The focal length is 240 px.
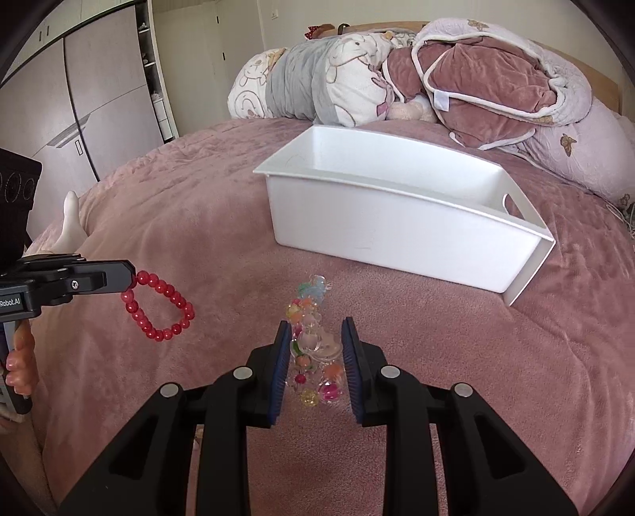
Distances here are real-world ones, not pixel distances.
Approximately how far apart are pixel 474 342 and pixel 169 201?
494 millimetres

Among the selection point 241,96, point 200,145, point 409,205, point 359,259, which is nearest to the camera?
point 409,205

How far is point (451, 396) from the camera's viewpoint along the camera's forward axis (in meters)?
0.063

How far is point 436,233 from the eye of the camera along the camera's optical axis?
198 millimetres

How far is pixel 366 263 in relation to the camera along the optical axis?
0.260 metres

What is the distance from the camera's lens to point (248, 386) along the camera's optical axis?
7.2 cm

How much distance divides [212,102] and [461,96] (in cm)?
280.2

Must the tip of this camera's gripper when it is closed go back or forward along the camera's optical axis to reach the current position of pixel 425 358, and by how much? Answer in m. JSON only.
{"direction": "forward", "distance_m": 0.046}

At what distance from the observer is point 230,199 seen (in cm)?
32.0

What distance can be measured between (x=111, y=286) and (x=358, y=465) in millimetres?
196

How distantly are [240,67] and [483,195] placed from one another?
107.05 inches

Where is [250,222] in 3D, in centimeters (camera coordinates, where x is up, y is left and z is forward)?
(5.2, 8.5, 29.9)

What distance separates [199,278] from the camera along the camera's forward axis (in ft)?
0.806

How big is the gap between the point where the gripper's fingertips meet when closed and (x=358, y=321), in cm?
8.9

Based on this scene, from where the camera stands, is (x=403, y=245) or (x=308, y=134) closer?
(x=403, y=245)

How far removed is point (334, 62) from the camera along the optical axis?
51.9cm

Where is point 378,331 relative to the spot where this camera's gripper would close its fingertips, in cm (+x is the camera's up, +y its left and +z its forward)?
(-2.1, -5.1, 7.0)

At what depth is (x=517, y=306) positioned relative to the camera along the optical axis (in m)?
0.197

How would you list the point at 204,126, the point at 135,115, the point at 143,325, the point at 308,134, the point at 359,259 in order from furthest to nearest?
the point at 204,126 > the point at 135,115 > the point at 308,134 > the point at 359,259 > the point at 143,325

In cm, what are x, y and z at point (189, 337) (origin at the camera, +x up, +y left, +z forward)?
(-7.0, 12.2, 20.3)

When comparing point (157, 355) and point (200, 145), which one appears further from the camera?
point (200, 145)

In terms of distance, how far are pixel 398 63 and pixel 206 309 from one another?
2.800 ft

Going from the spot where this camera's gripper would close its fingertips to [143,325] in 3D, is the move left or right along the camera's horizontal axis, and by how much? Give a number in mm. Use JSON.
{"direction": "left", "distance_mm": 120}

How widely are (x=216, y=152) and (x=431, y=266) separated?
761mm

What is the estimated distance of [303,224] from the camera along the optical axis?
0.243 meters

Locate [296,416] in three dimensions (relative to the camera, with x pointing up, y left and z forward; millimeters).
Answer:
(-113, 16, 155)
